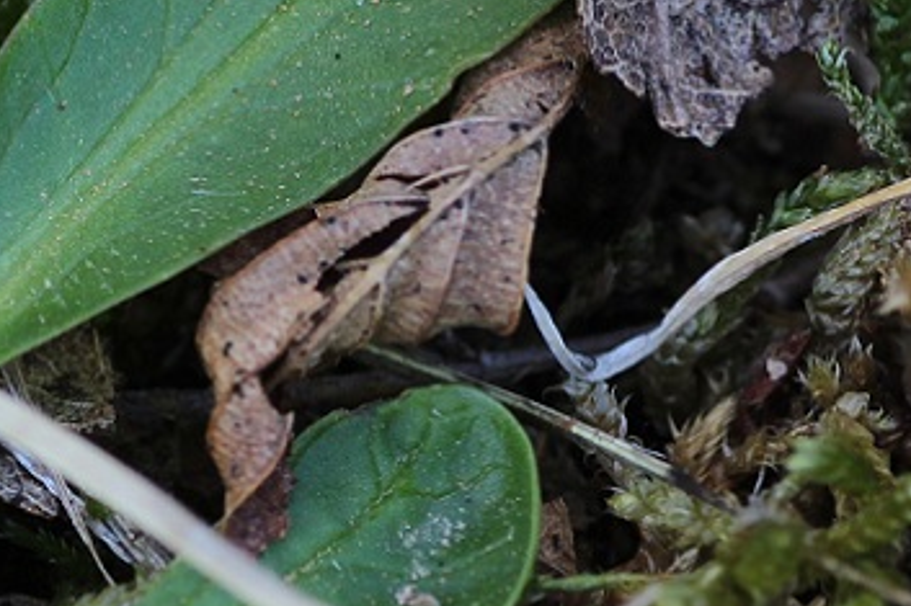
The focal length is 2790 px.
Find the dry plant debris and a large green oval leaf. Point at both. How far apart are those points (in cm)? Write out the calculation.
Dry plant debris: at (385, 264), depth ≈ 11.9 cm
Large green oval leaf: at (223, 45), depth ≈ 12.1 cm
Gap across the image ≈ 1.2 cm
Depth gap = 12.1 − 11.9 = 0.2 cm
Straight-line distance = √(gap across the image² + depth gap²) = √(1.2² + 0.2²) = 1.2 cm
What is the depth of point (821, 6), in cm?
12.7
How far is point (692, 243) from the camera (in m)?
0.133
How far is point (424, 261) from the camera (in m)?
0.119
